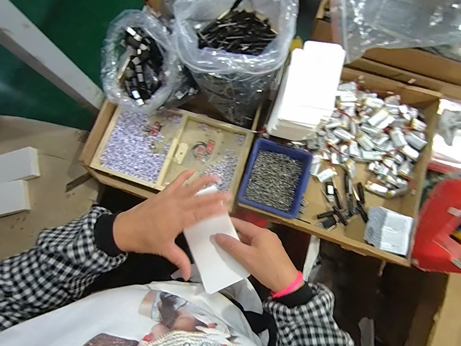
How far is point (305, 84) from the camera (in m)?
0.42
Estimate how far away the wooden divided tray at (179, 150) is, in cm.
51.4
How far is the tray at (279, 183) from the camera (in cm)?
48.5
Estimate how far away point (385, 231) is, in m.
0.43
